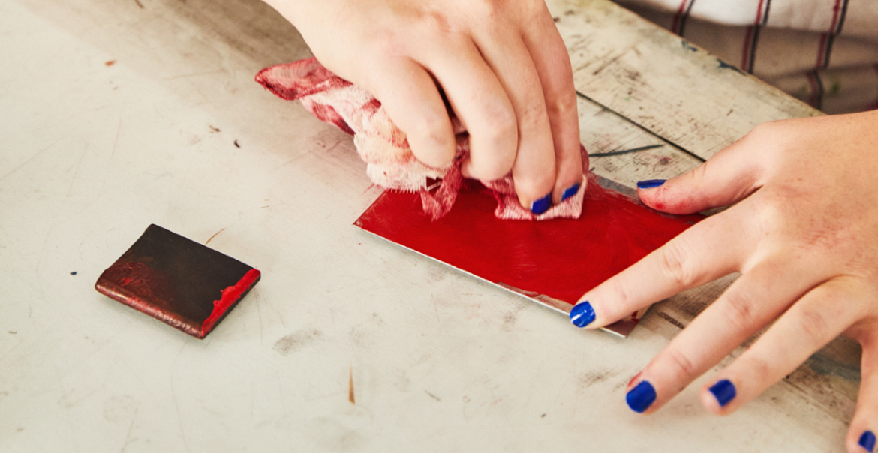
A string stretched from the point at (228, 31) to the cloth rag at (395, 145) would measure 16 cm.
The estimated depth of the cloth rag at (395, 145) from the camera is 30 cm.
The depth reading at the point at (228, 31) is 40 cm.
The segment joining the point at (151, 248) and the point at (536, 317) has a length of 16 cm.
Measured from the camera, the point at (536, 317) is 29 cm away.
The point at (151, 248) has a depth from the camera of 29 cm.
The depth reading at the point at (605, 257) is 30 cm.
